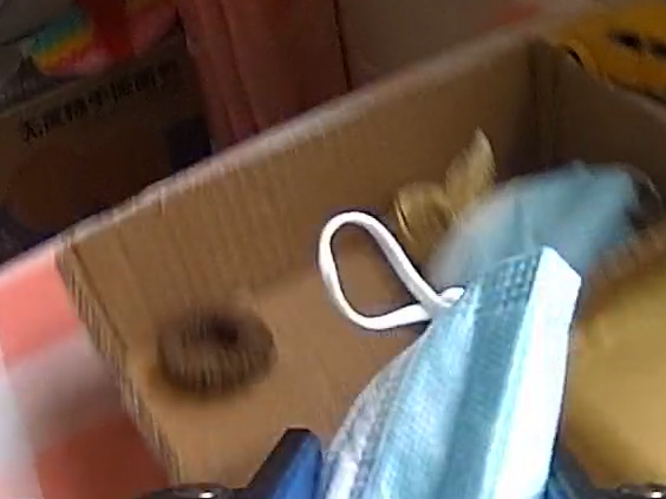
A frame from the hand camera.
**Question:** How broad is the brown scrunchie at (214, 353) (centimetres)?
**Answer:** 4.7

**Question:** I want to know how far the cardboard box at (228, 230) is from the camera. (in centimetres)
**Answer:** 35.2

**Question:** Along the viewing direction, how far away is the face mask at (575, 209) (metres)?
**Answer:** 0.339

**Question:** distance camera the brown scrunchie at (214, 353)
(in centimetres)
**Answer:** 33.7

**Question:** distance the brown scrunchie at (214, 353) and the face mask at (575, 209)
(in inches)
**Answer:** 6.0

